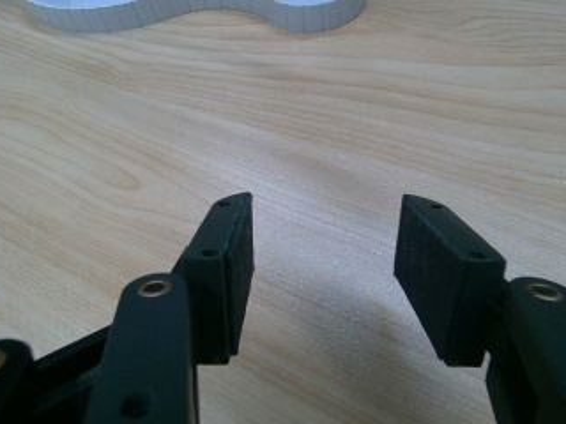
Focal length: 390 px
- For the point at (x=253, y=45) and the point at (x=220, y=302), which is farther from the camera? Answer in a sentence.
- Looking at the point at (x=253, y=45) and the point at (x=220, y=302), the one further back is the point at (x=253, y=45).
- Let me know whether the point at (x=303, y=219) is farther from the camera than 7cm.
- Yes.
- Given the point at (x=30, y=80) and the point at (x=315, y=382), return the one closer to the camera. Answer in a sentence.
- Looking at the point at (x=30, y=80) and the point at (x=315, y=382), what sits nearer the lens is the point at (x=315, y=382).
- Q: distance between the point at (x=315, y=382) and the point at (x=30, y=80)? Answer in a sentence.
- A string stretched from the point at (x=315, y=382) to the point at (x=30, y=80) would measure 21.9cm.
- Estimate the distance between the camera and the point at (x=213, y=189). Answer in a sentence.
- The range from the camera to the point at (x=213, y=189) is 15.8cm.
